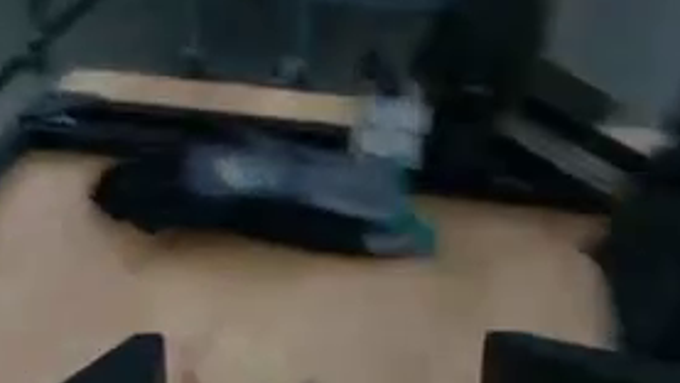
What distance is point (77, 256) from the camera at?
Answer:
540 millimeters
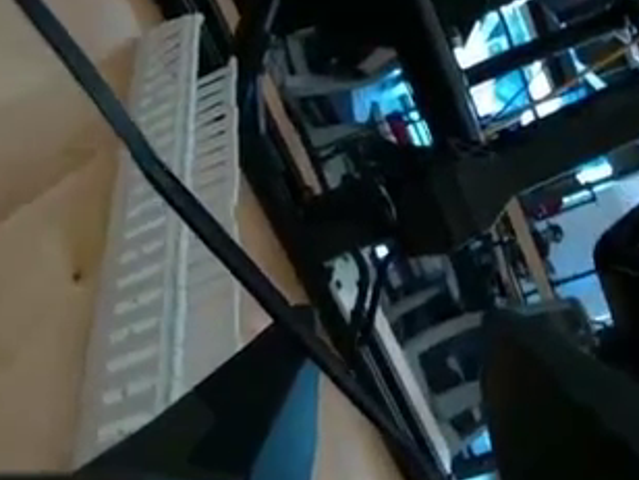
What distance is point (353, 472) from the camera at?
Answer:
527 millimeters
